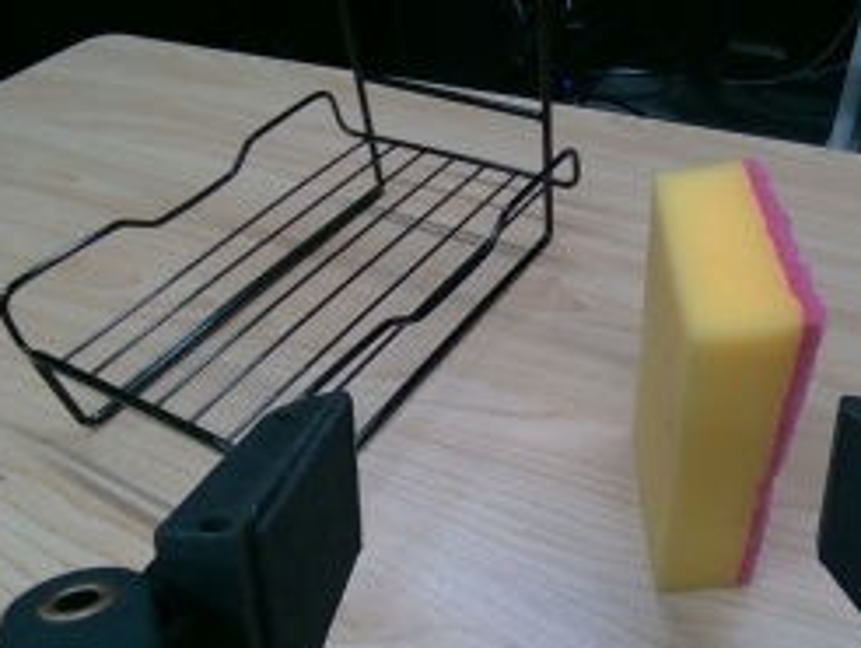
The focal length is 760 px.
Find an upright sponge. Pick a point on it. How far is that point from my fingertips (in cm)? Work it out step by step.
Where the fingertips would meet: pixel (590, 464), depth ~ 11.2 cm
Upright sponge: pixel (726, 394), depth ~ 17.4 cm
Forward = object depth - fingertip depth = 17.4 - 11.2 = 6.2 cm
Right of the fingertips ~ 3.6 cm
Down from the fingertips ~ -1.2 cm
Distance = sqrt(forward**2 + right**2 + down**2) = sqrt(6.2**2 + 3.6**2 + (-1.2)**2) = 7.3 cm
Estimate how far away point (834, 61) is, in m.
1.771
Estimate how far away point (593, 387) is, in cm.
30.6
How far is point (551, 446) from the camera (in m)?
0.286
